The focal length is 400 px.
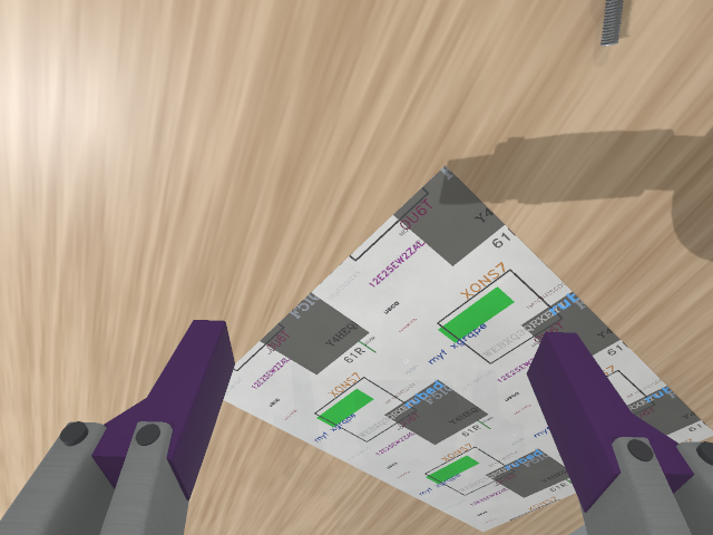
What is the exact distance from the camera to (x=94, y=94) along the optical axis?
0.16 m

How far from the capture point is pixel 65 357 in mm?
249

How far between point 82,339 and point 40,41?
163 mm

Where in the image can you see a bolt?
(612, 22)

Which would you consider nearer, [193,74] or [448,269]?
[193,74]

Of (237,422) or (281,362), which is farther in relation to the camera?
(237,422)

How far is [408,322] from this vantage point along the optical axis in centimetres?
23.0

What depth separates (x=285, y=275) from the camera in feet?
0.70

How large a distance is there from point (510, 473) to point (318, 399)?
0.572 feet

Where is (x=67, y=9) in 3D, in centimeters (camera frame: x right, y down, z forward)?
(-10.7, -9.6, 14.7)

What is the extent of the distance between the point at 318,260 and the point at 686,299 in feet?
0.67

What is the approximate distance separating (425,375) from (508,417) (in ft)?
0.25

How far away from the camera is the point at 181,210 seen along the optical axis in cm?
19.2

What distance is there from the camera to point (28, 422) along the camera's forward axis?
0.943 feet

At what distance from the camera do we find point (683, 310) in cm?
22.4

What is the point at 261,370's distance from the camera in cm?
25.4

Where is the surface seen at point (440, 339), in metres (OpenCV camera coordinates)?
(0.050, 0.043, 0.237)

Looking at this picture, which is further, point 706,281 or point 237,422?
point 237,422
